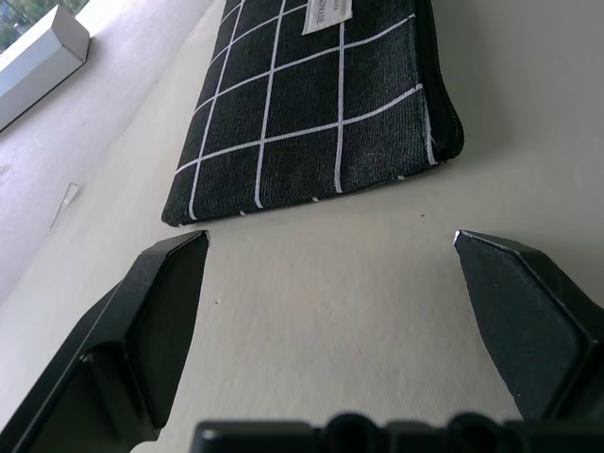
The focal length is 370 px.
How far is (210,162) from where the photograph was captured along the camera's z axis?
174 mm

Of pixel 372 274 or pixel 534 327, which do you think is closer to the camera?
pixel 534 327

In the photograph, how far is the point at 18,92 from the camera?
0.42 m

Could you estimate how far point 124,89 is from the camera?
1.043 feet

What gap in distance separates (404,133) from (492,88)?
0.123ft

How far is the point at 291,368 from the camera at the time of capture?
0.12 meters

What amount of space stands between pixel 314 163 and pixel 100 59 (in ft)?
1.22

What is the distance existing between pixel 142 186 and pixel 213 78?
3.04 inches

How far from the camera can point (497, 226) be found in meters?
0.11

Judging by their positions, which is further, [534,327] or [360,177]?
[360,177]

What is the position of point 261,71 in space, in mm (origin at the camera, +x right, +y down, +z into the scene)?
(-18, -79, 184)

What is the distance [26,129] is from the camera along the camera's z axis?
408 millimetres

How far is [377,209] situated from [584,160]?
0.06 meters

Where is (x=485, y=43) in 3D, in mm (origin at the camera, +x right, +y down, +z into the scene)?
(72, -72, 140)

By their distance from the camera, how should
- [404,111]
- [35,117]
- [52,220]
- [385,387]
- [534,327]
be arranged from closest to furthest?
[534,327] < [385,387] < [404,111] < [52,220] < [35,117]

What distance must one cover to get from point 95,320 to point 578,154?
130mm

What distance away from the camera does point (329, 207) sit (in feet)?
0.47

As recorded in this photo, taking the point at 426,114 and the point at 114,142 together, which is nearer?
the point at 426,114

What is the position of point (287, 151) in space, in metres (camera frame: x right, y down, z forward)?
(-0.005, -0.032, 0.152)

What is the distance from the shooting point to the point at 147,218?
20.4 cm

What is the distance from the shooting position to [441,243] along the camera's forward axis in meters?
0.11

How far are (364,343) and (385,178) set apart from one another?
55 mm

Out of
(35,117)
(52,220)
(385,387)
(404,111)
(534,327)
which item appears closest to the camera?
(534,327)
